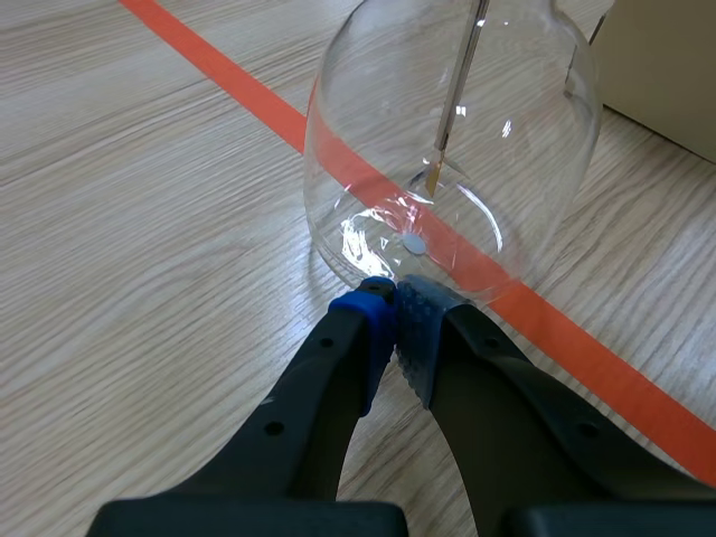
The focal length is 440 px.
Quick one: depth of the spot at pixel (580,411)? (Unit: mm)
70
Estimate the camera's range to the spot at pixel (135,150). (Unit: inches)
8
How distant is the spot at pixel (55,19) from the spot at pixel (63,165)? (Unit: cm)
15
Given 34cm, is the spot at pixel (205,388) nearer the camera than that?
Yes.
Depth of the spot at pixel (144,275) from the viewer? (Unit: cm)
17
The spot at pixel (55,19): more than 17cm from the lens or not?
Yes.
